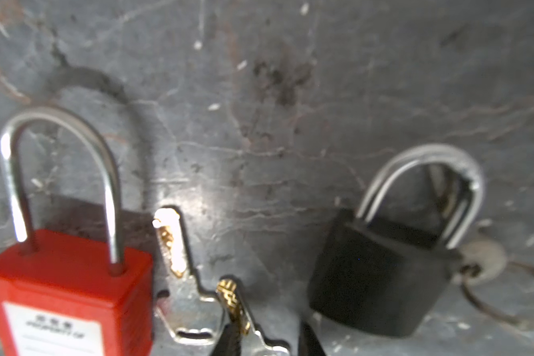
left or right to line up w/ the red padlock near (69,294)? left
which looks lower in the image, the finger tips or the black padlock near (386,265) the finger tips
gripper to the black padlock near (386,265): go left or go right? right
